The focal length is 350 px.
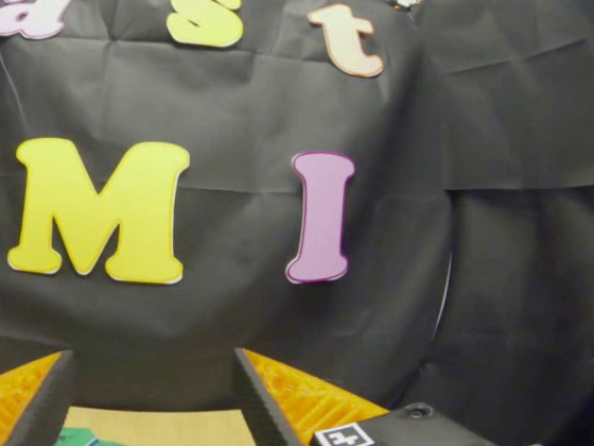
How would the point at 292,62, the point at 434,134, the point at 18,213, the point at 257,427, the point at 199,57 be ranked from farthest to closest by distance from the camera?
the point at 434,134, the point at 292,62, the point at 199,57, the point at 18,213, the point at 257,427

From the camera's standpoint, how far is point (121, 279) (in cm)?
56.4

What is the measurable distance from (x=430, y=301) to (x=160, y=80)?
93.9cm

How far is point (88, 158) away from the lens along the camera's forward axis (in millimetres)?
559

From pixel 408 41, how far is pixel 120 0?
0.960 meters

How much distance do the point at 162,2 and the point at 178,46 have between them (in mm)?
189

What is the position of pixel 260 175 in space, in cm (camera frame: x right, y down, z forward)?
(-7.5, -11.1, 70.9)

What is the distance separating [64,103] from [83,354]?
0.606 metres

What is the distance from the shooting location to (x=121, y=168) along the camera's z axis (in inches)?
22.94

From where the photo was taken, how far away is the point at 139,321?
1.887 feet

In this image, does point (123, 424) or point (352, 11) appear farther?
point (352, 11)

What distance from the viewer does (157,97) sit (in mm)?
650

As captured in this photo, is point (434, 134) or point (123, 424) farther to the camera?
point (434, 134)

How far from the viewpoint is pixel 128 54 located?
642 mm

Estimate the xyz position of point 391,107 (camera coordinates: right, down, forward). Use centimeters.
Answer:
(29.7, -34.5, 89.5)

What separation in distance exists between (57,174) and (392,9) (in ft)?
4.428

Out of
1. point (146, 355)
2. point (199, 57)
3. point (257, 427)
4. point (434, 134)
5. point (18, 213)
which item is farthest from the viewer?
point (434, 134)

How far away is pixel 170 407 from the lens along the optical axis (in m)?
0.624

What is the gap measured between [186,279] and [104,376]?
293mm

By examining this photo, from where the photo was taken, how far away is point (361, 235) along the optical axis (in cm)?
80.2

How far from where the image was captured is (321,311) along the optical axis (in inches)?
29.72

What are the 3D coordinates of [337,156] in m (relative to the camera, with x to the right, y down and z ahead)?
(0.103, -0.169, 0.787)

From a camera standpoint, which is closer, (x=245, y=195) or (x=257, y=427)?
(x=257, y=427)
